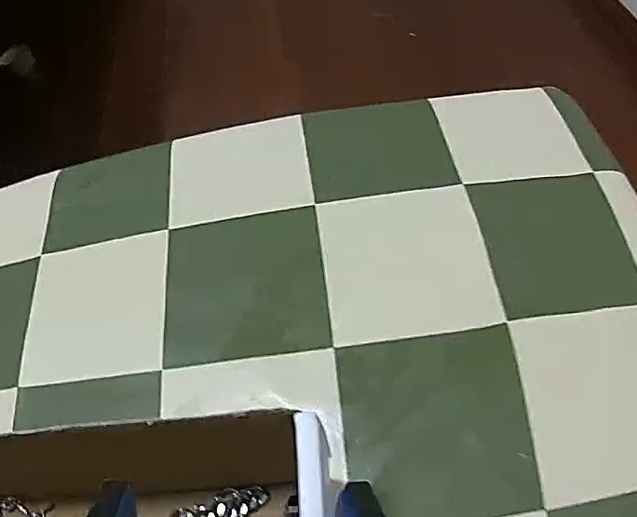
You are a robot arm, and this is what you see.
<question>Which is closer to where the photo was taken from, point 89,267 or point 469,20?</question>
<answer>point 89,267</answer>
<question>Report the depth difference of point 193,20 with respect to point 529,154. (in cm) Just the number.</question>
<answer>92.9</answer>
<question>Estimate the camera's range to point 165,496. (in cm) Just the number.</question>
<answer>19.5</answer>
